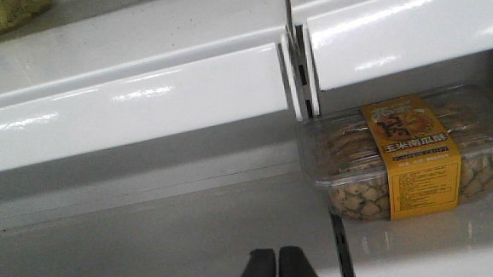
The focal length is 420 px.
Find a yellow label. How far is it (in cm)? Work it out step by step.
Location: (420, 152)
Endpoints: (385, 163), (455, 144)
Size in pixels = √((455 - 385)² + (163 - 144)²) = 73 px
Physical size ≈ 7.2 cm
Distance from the camera = focal length × physical size / size in pixels = 420 × 7.2 / 73 = 41.4 cm
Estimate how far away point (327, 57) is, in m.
0.17
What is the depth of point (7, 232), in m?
0.69
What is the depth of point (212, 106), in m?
0.19
